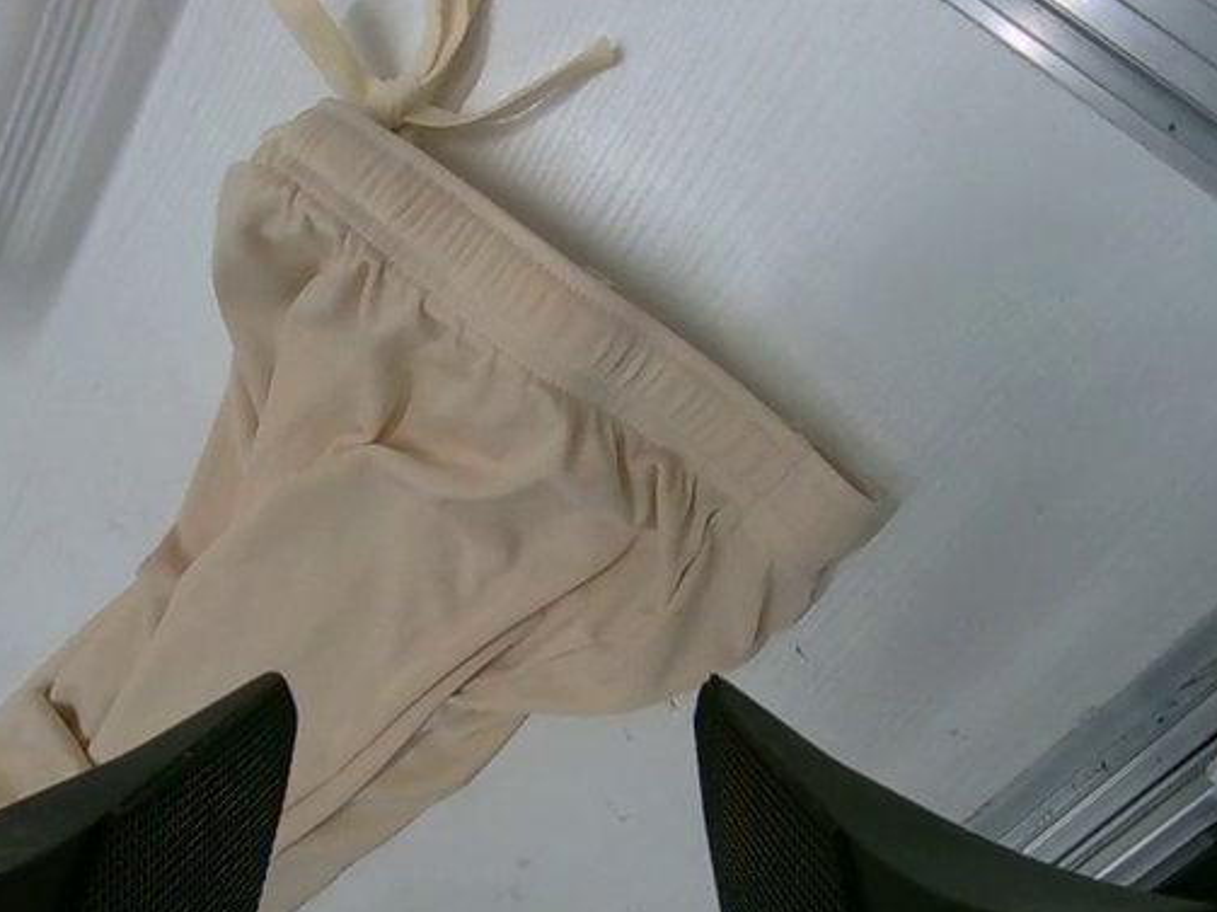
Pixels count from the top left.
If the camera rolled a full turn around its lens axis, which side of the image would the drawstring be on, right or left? left
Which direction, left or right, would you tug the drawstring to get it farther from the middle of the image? left
